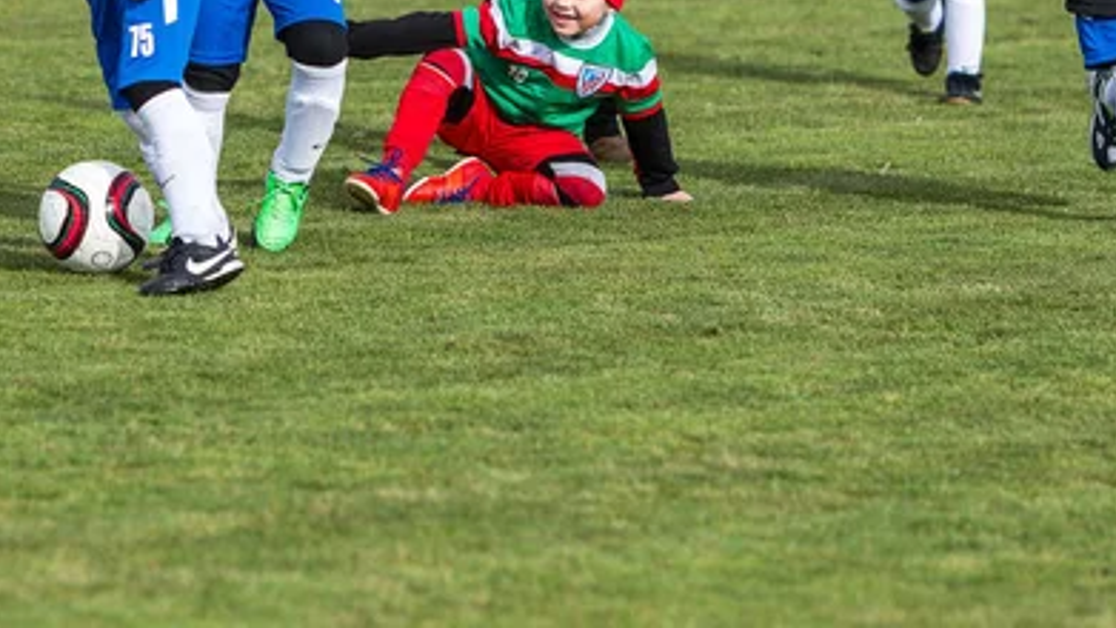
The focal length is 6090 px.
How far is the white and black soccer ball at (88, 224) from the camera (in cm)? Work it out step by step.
Edge pixels: (37, 217), (154, 217)
Physical size ~ 27.8 cm
Apparent size = 154 - 37 = 117 px
Distance = focal length * physical size / apparent size = 6090 * 27.8 / 117 = 1447.0 cm
